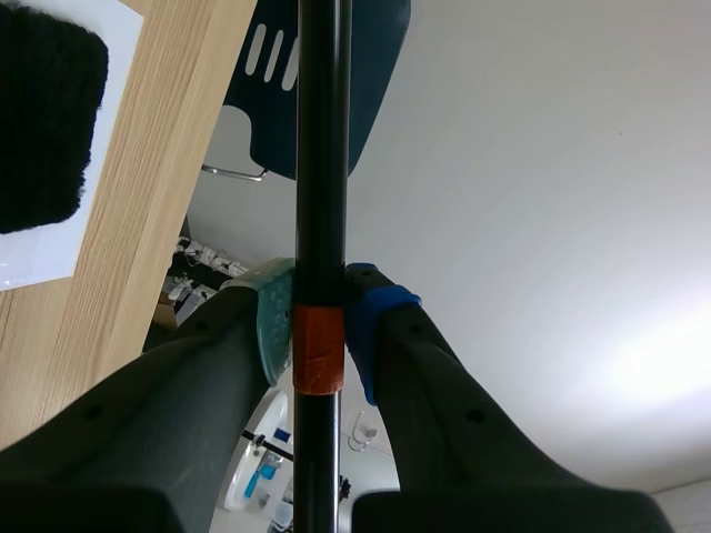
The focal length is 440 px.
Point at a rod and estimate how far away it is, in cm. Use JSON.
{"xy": [320, 167], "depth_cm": 10.7}
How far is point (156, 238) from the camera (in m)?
0.462
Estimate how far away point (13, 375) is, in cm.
35.4
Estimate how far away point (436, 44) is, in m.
1.053
